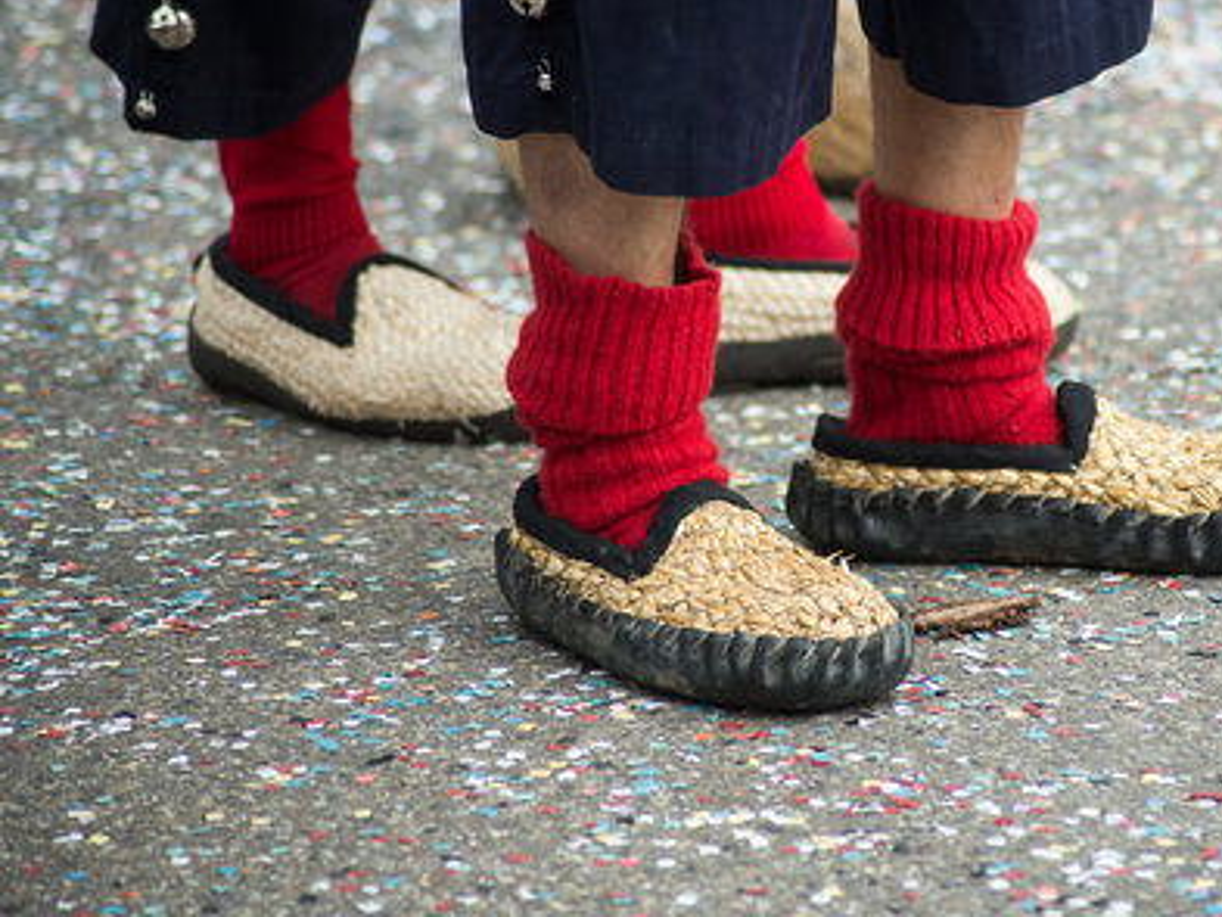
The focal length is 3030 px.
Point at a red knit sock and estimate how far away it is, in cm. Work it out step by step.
Position in the image: (617, 390)
Edge pixels: (617, 281), (617, 542)
Apparent span = 542 - 281 = 261 px
Real span ≈ 12.5 cm
Distance = focal length · real span / apparent span = 3030 · 12.5 / 261 = 145.1 cm
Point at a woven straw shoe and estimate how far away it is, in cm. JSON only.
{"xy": [1068, 495], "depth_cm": 156.5}
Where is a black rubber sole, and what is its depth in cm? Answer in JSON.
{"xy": [1049, 529], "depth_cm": 157.2}
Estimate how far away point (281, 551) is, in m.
1.606
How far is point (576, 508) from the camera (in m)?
1.486
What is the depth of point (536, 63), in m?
1.367
